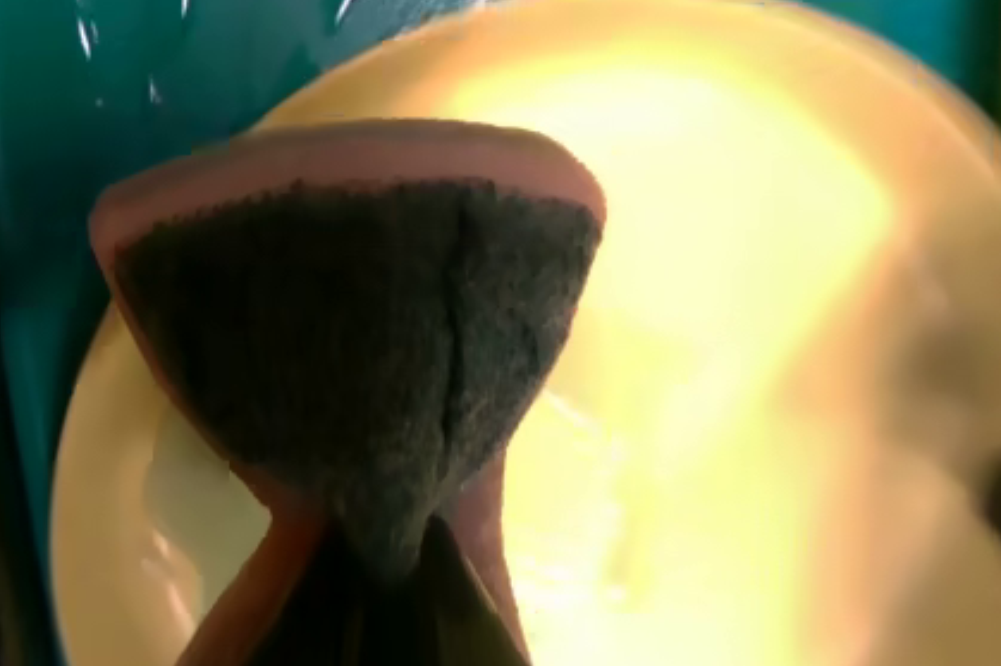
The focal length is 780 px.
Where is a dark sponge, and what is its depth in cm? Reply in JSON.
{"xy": [352, 313], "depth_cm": 8.7}
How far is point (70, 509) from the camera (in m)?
0.13
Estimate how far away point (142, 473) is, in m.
0.13
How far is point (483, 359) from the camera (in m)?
0.09
